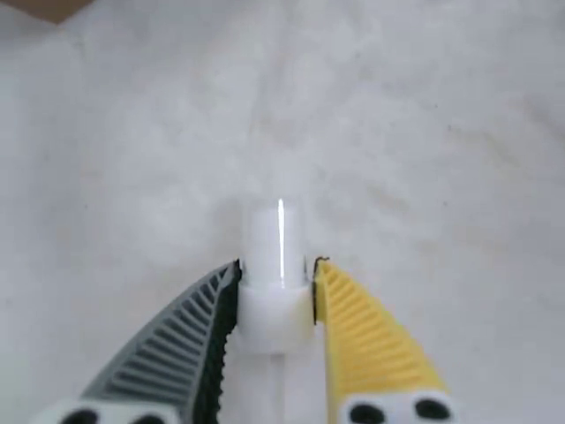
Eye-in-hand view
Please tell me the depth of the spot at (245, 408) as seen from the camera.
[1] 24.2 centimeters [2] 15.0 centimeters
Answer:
2
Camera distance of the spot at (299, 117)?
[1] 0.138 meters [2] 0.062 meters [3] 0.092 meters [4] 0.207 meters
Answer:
1
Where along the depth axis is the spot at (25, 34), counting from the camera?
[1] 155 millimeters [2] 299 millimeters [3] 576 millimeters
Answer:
1
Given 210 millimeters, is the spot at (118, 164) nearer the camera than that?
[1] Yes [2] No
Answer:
1
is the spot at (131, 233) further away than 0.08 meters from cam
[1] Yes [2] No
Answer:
1
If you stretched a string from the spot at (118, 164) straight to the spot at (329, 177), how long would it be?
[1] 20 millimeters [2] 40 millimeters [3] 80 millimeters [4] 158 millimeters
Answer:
3
